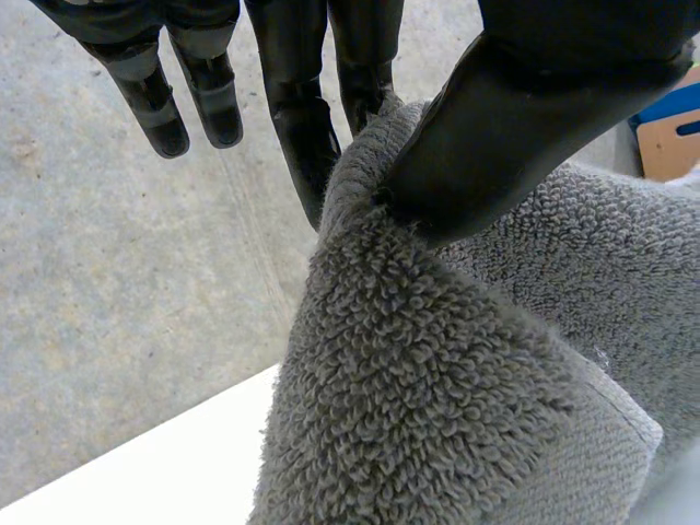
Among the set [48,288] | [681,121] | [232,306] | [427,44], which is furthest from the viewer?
[681,121]

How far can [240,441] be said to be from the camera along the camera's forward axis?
0.532m

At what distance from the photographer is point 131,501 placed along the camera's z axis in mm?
478

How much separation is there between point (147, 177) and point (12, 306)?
0.235 meters

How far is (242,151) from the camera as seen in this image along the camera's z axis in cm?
68.3

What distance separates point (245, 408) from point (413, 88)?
0.676 m

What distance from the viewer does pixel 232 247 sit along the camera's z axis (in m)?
0.675

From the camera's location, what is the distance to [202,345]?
2.138ft

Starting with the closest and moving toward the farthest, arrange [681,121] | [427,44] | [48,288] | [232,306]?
[48,288], [232,306], [427,44], [681,121]

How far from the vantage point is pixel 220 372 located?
66.6cm

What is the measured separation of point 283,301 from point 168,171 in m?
0.268

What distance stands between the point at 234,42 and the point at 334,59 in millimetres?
181

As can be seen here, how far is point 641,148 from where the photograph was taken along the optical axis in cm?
124.5

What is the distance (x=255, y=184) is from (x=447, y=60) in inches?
20.51

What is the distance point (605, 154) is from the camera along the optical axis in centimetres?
121.0

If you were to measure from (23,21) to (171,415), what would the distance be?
557 mm

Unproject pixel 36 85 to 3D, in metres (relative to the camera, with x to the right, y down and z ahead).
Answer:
(-0.404, -0.232, 0.547)

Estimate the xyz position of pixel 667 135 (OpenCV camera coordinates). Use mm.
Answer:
(876, -363, 1177)

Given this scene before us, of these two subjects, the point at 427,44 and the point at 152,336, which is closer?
the point at 152,336

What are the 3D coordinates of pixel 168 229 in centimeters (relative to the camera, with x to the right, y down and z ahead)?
(-26.7, -5.4, 62.7)

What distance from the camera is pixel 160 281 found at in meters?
0.621

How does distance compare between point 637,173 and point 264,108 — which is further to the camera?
point 637,173

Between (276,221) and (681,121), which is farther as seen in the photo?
(681,121)
